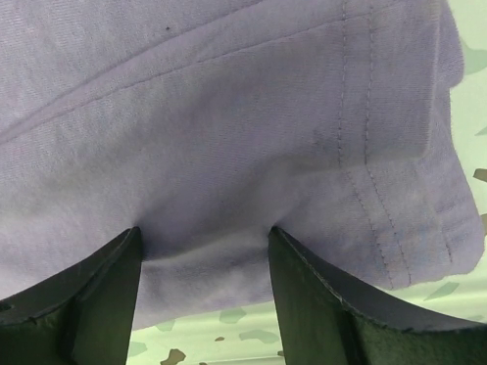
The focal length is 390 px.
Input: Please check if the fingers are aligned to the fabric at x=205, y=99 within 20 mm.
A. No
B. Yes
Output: A
